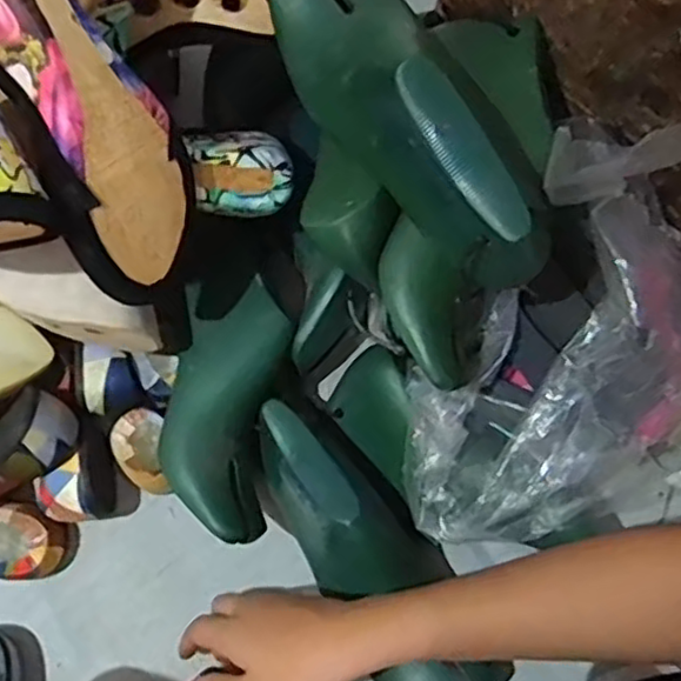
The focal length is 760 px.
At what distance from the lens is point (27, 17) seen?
1.203 ft

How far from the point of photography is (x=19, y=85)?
389 mm

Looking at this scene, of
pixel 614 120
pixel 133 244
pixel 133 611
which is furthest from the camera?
pixel 133 611

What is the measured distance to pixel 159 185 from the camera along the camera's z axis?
42.1 centimetres

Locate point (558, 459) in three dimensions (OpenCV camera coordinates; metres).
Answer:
(0.131, 0.072, 0.465)

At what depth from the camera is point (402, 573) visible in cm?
47.7

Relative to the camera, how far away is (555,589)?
396mm

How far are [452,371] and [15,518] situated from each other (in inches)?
12.18

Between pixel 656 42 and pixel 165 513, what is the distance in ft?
1.403

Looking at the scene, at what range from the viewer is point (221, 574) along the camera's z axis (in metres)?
0.534

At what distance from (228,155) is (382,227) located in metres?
0.103

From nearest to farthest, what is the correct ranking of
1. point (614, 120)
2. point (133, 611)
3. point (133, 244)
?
point (133, 244), point (614, 120), point (133, 611)

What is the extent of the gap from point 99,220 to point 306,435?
185mm

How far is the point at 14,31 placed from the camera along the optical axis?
0.373 metres

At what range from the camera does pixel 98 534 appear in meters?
0.539

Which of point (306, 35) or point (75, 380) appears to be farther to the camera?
point (75, 380)

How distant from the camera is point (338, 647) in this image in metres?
0.425

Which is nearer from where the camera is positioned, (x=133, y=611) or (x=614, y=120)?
(x=614, y=120)

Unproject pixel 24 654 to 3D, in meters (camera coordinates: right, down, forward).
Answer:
(-0.216, 0.214, 0.518)

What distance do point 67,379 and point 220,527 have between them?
16.7 centimetres

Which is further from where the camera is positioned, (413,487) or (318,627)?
(413,487)

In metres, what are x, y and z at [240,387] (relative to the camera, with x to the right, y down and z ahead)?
(-0.065, 0.030, 0.492)

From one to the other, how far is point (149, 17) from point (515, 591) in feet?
1.373
